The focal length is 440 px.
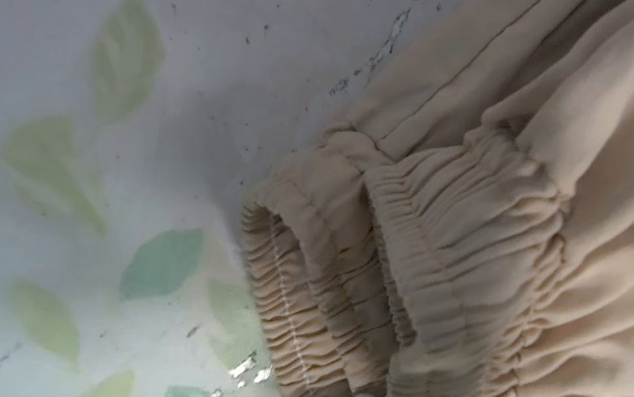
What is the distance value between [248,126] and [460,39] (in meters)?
0.072

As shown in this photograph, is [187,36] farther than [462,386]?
Yes

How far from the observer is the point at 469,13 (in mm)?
144

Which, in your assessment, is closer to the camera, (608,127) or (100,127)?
(608,127)

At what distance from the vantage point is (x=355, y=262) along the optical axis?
121mm

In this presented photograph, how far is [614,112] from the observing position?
90 mm

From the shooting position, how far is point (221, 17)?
0.135 metres

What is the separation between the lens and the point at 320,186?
11.9 centimetres

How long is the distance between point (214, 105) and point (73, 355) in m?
0.078

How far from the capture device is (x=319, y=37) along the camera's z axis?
140 millimetres

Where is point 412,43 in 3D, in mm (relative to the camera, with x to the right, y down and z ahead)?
(32, -47, 145)

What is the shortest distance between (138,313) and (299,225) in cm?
6.0

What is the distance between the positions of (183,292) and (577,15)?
5.98 inches

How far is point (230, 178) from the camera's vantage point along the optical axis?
141mm

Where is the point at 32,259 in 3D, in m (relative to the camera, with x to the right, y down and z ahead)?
(-0.074, 0.016, 0.135)

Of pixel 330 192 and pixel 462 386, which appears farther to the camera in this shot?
pixel 330 192

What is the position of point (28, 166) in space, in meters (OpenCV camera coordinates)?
(-0.073, -0.007, 0.133)

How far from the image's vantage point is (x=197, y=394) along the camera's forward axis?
0.148 meters

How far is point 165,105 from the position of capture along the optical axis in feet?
0.445

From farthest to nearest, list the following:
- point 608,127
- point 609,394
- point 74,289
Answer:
point 74,289
point 609,394
point 608,127

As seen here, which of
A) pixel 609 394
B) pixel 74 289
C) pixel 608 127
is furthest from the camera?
pixel 74 289

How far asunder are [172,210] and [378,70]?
74 mm

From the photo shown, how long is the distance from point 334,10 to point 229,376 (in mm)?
113
